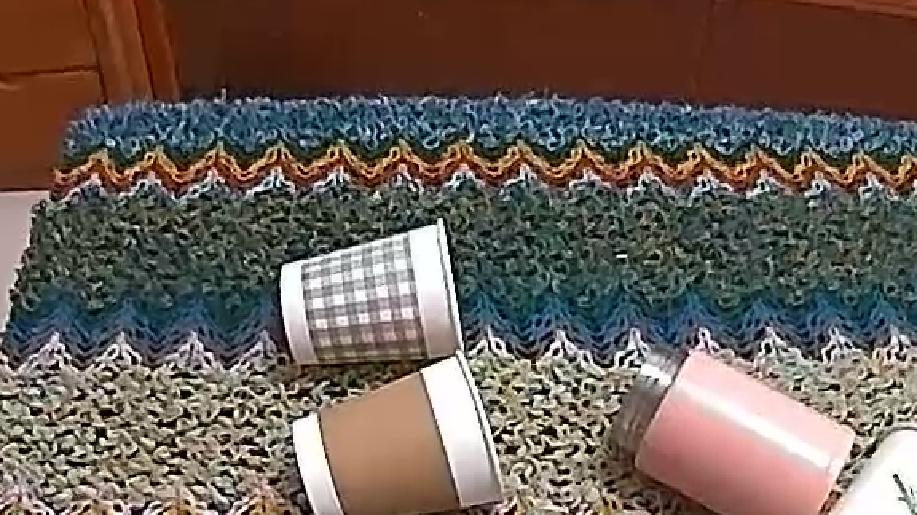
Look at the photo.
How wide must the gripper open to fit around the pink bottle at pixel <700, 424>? The breadth of the pink bottle at pixel <700, 424> is about 6.2 centimeters.
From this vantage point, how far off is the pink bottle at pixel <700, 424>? The z-distance from the camera to the pink bottle at pixel <700, 424> is 42.7 centimeters.
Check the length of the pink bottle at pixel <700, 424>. Along its longest axis, the pink bottle at pixel <700, 424> measures 10.3 centimeters.
